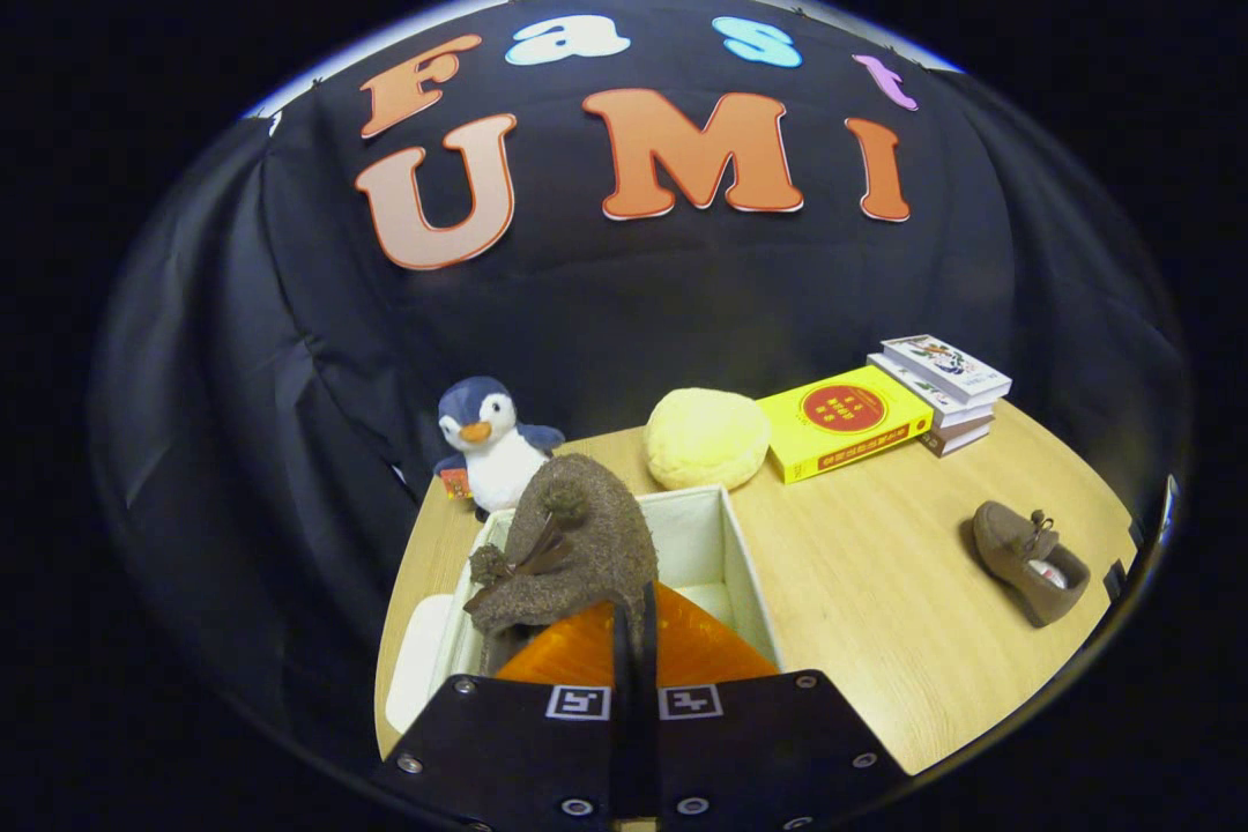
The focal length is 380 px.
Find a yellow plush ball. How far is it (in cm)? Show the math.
Location: (705, 431)
Endpoints: (645, 438), (769, 438)
Size in the image = 769 - 645 = 124 px
True size: about 15.2 cm
Depth = focal length * true size / size in the image = 380 * 15.2 / 124 = 46.6 cm
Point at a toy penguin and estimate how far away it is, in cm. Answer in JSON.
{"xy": [505, 448], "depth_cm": 44.4}
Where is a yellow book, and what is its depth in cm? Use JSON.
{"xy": [849, 414], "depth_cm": 49.7}
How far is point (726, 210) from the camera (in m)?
0.521
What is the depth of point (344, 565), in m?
0.584
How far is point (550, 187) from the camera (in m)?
0.472
